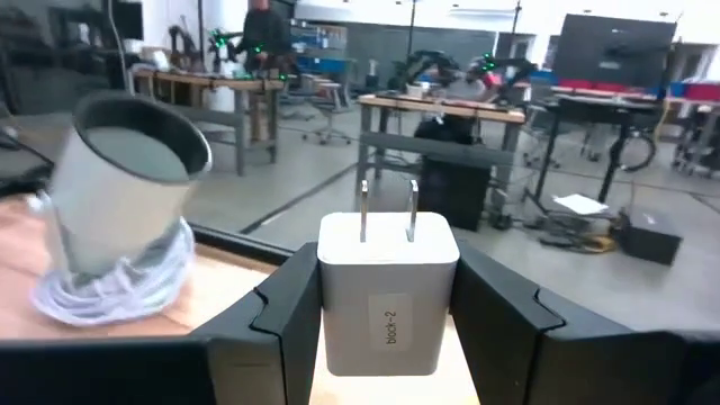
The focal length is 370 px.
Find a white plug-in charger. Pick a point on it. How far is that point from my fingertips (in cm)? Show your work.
Where the fingertips would meet: at (393, 261), depth: about 10.9 cm
White plug-in charger: at (388, 253), depth: about 9.3 cm
Forward = object depth - fingertip depth = 9.3 - 10.9 = -1.6 cm
Right of the fingertips: about -0.3 cm
Down from the fingertips: about -0.5 cm
Straight-line distance = sqrt(forward^2 + right^2 + down^2) = sqrt((-1.6)^2 + (-0.3)^2 + (-0.5)^2) = 1.7 cm
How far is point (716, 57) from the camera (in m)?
4.223
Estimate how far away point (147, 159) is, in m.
0.356
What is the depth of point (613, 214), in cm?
285.8
